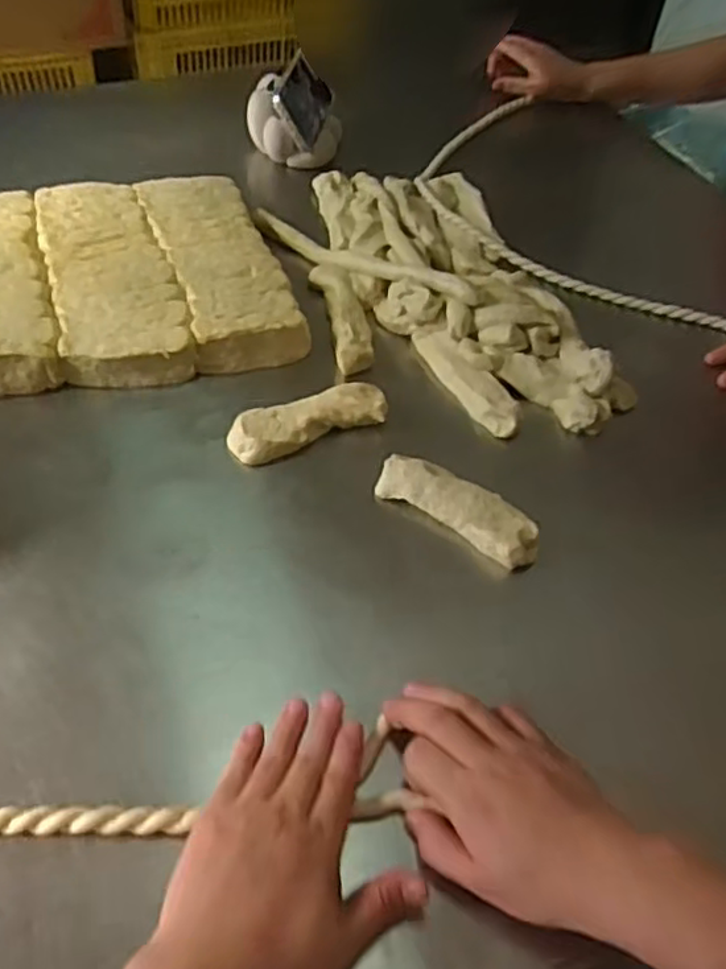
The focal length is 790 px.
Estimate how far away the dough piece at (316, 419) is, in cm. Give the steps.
Edges: (226, 446), (386, 400)
Real span ≈ 14.4 cm
Apparent span = sqrt((386 - 226)^2 + (446 - 400)^2) = 166 px
Depth = focal length * real span / apparent span = 790 * 14.4 / 166 = 68.5 cm
